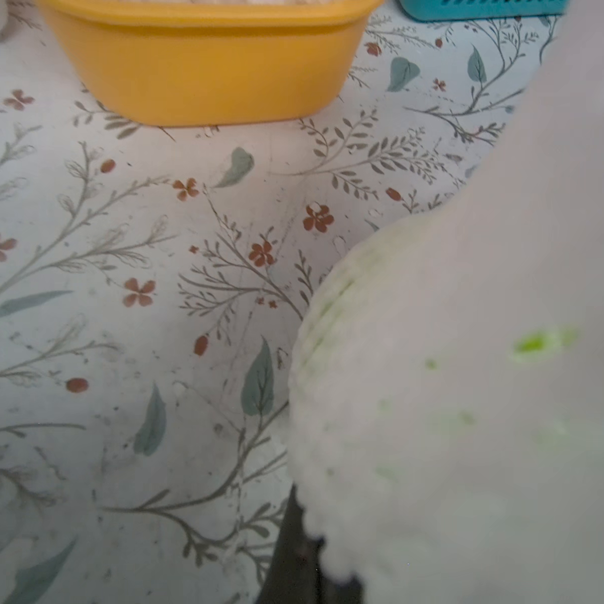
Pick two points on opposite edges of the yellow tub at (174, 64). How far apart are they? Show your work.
Physical size ≈ 12.2 cm
Opposite edges: (72, 63), (351, 63)
Size in pixels = 351 - 72 = 279 px
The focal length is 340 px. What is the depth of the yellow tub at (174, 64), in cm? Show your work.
Depth = focal length * physical size / size in pixels = 340 * 12.2 / 279 = 14.9 cm
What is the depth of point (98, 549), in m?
0.121
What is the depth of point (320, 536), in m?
0.068
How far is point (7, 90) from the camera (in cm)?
16.6
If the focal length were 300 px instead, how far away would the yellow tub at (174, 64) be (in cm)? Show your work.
Depth = focal length * physical size / size in pixels = 300 * 12.2 / 279 = 13.1 cm
